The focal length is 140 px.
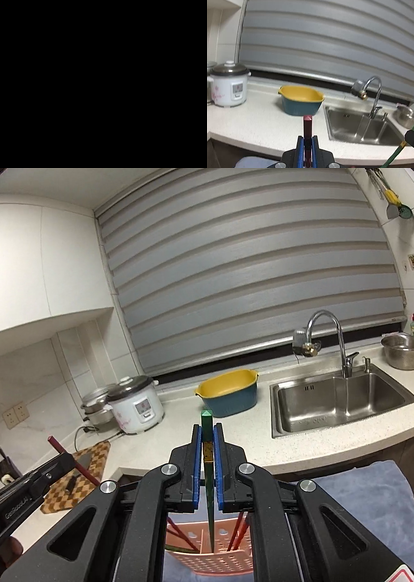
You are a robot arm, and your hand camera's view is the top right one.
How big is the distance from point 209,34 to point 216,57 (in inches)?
8.86

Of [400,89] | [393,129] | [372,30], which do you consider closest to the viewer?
[393,129]

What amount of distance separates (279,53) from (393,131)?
40.88 inches

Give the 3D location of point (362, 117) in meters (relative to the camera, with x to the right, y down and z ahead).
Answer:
(0.408, 0.254, 1.003)

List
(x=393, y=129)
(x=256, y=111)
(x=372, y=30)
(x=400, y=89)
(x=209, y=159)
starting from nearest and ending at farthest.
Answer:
1. (x=209, y=159)
2. (x=256, y=111)
3. (x=393, y=129)
4. (x=372, y=30)
5. (x=400, y=89)

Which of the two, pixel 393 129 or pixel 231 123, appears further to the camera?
pixel 393 129

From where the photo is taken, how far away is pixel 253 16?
3.062ft

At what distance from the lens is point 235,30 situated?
0.922 metres

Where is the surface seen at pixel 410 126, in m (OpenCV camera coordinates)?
(0.821, 0.309, 0.858)

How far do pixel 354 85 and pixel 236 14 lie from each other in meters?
1.033

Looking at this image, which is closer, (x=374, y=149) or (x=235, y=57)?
(x=374, y=149)

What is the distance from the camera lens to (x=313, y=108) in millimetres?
783

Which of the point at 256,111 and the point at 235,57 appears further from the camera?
the point at 235,57

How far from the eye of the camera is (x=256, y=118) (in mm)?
675

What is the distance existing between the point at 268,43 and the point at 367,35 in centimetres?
76.4

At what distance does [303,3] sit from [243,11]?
1.559 feet

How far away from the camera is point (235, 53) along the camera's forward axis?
97.1 cm

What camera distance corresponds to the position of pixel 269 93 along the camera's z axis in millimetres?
1033

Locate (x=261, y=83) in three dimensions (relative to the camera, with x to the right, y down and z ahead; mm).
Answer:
(-389, -8, 1048)

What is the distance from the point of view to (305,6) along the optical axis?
0.924 m

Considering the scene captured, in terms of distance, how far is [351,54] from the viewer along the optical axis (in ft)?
3.345

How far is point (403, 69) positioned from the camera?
1039 mm

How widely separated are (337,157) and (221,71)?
0.720m
